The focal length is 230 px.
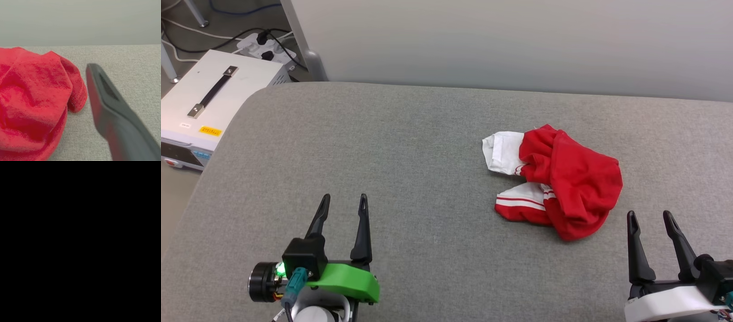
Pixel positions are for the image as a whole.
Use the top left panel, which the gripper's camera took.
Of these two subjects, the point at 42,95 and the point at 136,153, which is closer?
the point at 136,153

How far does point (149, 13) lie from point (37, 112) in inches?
20.41

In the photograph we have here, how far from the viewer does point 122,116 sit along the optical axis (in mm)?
84

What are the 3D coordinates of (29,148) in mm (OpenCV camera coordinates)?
(-45, 60, 202)

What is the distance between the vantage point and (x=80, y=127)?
275 mm

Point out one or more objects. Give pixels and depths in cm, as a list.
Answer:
- garment (19, 108): 19.8 cm

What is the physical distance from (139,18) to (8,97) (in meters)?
0.520

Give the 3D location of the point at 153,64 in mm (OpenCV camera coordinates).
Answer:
(115, -27, 398)

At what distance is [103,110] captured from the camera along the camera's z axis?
0.089 m

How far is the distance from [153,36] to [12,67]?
1.762 feet

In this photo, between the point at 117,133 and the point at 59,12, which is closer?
the point at 117,133

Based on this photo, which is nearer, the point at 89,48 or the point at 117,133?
the point at 117,133

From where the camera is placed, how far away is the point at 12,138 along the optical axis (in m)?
0.191

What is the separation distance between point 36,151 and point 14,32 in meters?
0.528

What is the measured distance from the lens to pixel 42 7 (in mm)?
616

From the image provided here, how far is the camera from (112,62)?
40.1cm

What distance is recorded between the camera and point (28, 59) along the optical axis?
219 millimetres

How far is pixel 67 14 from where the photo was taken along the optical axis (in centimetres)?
62.9
